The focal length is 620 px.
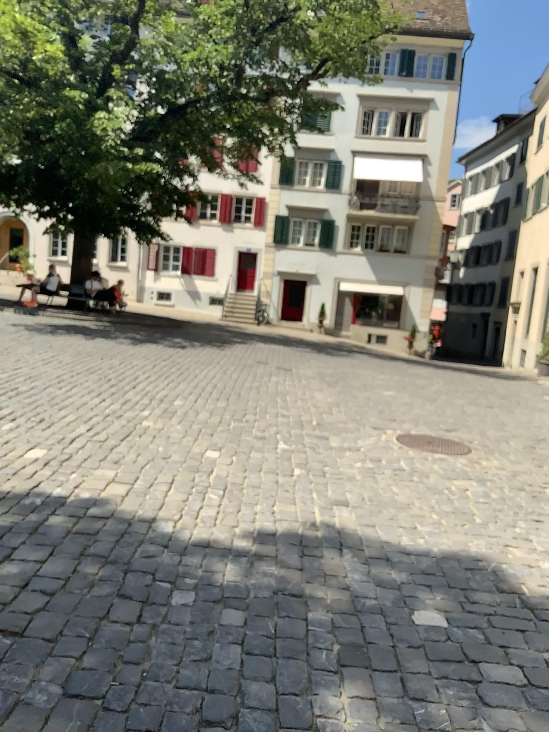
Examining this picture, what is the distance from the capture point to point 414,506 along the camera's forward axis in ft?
14.7

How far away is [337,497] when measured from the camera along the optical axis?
447 centimetres

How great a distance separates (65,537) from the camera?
338cm

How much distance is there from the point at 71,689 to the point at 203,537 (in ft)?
4.69

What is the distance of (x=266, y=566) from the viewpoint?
3.33 meters

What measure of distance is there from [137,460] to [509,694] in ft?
10.3

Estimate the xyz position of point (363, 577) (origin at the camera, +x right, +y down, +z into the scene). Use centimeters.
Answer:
(47, 115, 332)

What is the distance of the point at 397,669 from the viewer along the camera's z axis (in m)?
2.56

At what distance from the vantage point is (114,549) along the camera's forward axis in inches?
130

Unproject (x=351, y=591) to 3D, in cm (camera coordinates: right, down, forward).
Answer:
(39, 116, 315)

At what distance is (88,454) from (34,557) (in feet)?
5.52

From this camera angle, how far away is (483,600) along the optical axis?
320cm

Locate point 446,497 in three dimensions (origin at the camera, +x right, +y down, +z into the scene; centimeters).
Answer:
(130, 102, 470)

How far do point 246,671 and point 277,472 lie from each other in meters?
2.51

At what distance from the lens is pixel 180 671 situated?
2.38 m

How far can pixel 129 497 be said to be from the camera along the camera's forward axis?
4055 millimetres
